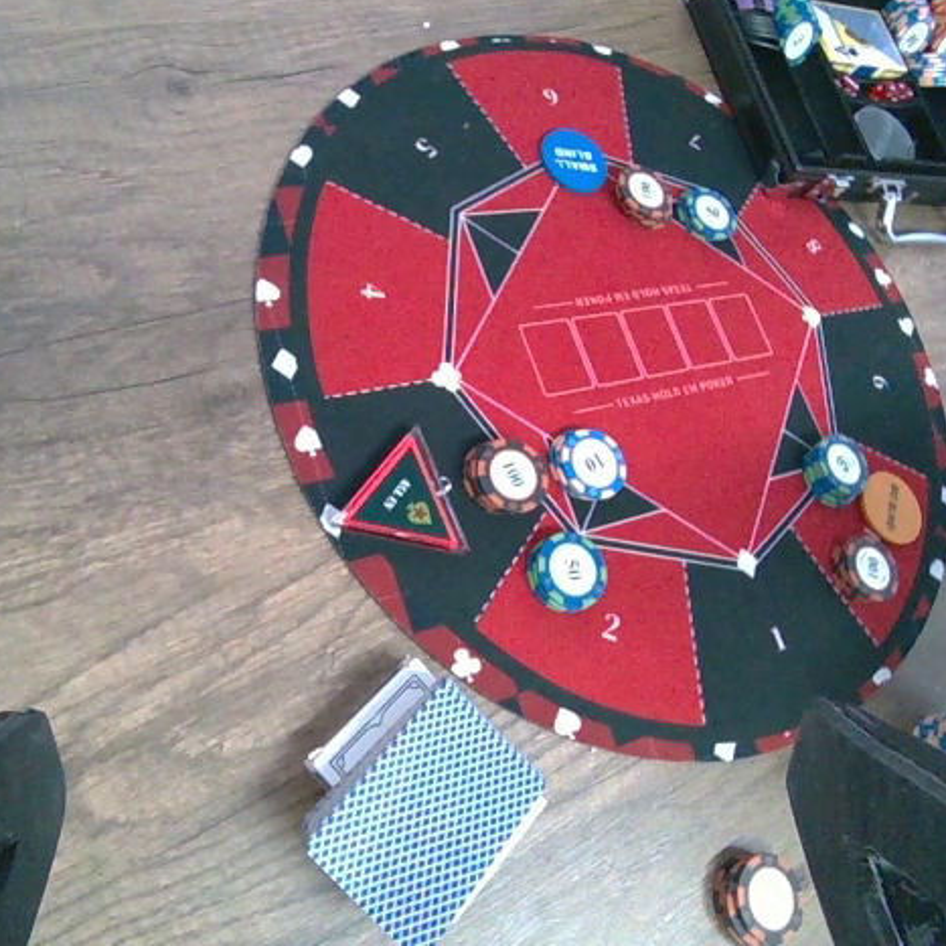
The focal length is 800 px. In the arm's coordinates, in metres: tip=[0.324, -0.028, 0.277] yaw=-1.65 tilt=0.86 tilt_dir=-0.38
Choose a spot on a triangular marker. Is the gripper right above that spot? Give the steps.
Triangular marker: at (402, 505)
Spot straight below the gripper: (218, 773)
Offset right in the image ≈ 0.078 m
Offset up in the image ≈ 0.125 m
Image right, in the arm's axes = (cos(yaw), sin(yaw)) = (cos(-1.65), sin(-1.65)) = (-0.079, -0.997)
Image up, in the arm's axes = (-sin(yaw), cos(yaw)) = (0.997, -0.079)
Move = offset right × image right + offset up × image up = 0.078 × (-0.079, -0.997) + 0.125 × (0.997, -0.079) = (0.118, -0.088) m
Target = tip + move = (0.324, -0.028) + (0.118, -0.088) = (0.442, -0.116) m
Distance to move = √(0.118² + (-0.088)²) = 0.147 m
Lined up (within 0.02 m)? 0.147 ≥ 0.02, so no
